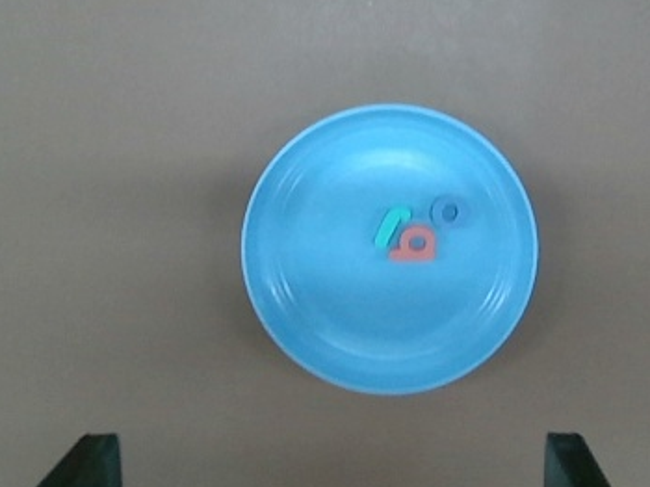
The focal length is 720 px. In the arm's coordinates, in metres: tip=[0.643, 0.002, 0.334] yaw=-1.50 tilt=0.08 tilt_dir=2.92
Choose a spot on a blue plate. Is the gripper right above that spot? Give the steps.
Blue plate: pixel (318, 318)
Spot straight below the gripper: (376, 189)
Offset right in the picture ≈ -0.042 m
Offset up in the picture ≈ -0.090 m
Picture right, in the arm's axes = (cos(yaw), sin(yaw)) = (cos(-1.50), sin(-1.50)) = (0.071, -0.997)
Picture up, in the arm's axes = (-sin(yaw), cos(yaw)) = (0.997, 0.071)
Move = offset right × picture right + offset up × picture up = -0.042 × (0.071, -0.997) + (-0.090) × (0.997, 0.071) = (-0.093, 0.035) m
New position = tip + move = (0.643, 0.002) + (-0.093, 0.035) = (0.550, 0.037) m
Length of the move = √((-0.093)² + 0.035²) = 0.099 m
Lined up (within 0.02 m)? 0.099 ≥ 0.02, so no
